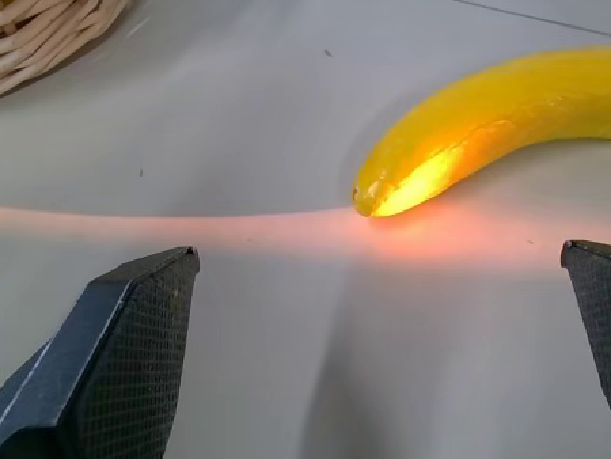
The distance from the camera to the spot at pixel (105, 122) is 22cm.
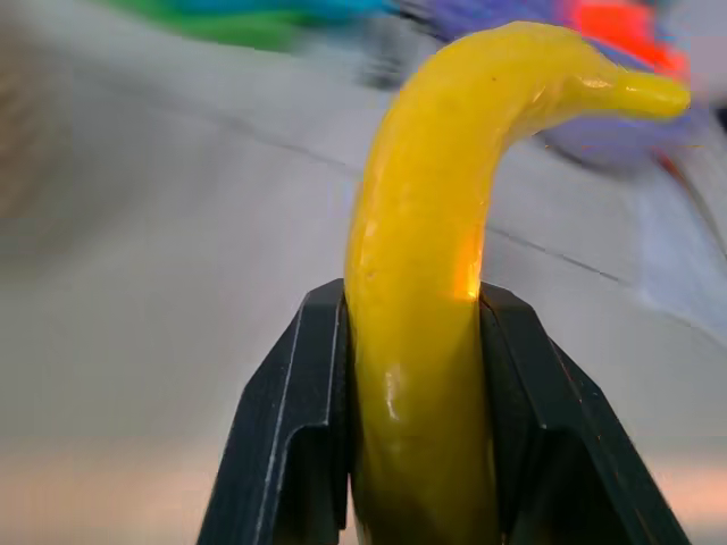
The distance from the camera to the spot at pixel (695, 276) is 31cm.
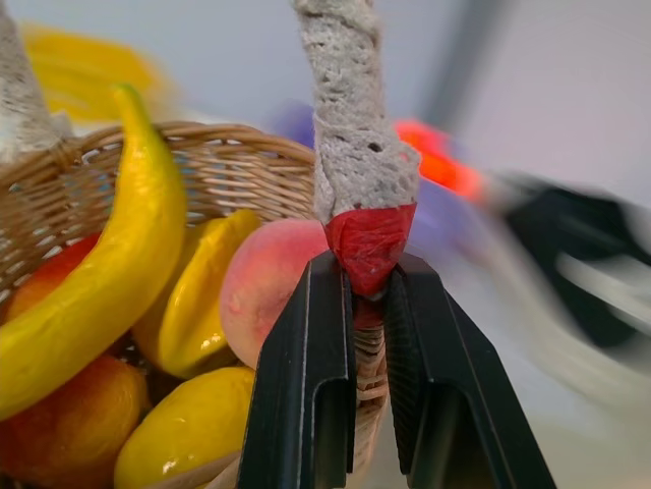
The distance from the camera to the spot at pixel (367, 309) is 8cm.
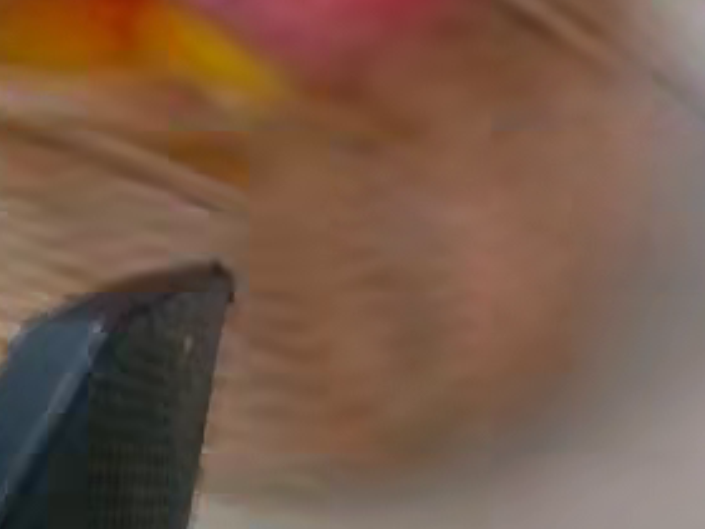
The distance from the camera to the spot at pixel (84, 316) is 8cm.
